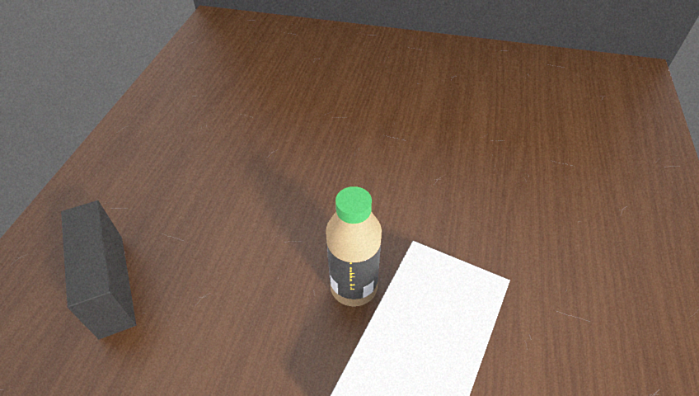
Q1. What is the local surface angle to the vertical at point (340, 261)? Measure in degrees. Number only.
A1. 0

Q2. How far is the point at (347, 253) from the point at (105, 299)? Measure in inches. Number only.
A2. 8.7

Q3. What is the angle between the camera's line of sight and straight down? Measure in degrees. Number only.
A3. 40

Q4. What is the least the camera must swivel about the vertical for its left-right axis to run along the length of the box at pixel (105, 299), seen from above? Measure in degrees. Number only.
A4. 66

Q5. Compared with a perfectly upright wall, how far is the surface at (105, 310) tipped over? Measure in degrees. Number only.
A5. 0

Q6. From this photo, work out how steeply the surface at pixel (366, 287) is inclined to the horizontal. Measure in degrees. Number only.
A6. 90

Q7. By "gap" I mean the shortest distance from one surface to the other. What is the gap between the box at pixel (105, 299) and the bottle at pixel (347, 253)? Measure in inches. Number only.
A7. 7.7

